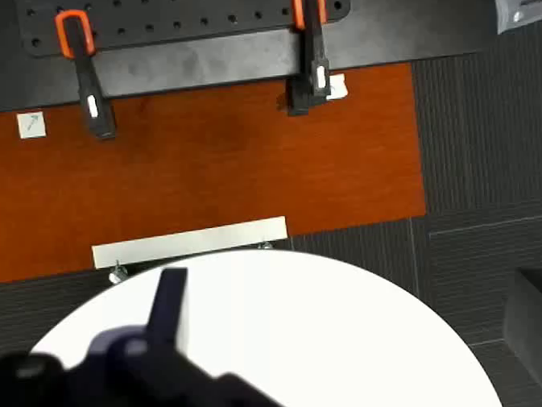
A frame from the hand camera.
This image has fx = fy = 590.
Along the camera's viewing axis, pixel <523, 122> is 1.41 m out.
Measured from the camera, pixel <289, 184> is 1.28 m away.
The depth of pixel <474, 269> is 1.40 m.
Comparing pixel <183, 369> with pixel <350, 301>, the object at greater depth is pixel <350, 301>.
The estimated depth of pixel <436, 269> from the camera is 1.39 m.
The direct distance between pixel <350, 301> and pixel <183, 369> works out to 0.53 m.
